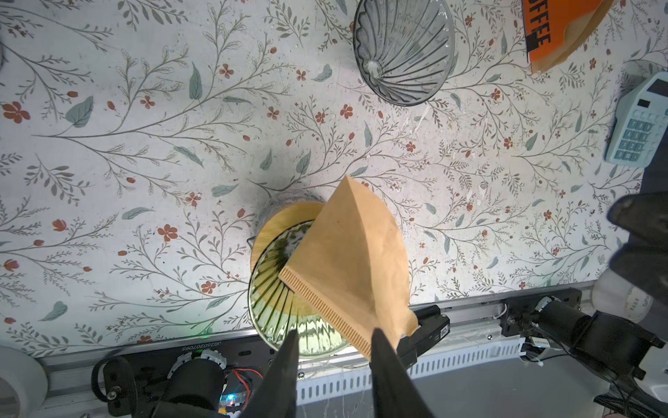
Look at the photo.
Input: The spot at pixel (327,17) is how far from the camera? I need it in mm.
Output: ~282 mm.
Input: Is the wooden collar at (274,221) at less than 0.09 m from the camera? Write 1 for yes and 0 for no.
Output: 0
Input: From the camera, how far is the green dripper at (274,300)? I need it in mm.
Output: ~177 mm.
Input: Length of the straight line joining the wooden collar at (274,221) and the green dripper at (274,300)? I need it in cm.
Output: ~5.9 cm.
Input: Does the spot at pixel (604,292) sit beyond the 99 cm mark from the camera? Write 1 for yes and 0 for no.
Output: 0
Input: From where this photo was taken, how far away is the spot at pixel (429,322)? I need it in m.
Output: ~0.367 m.
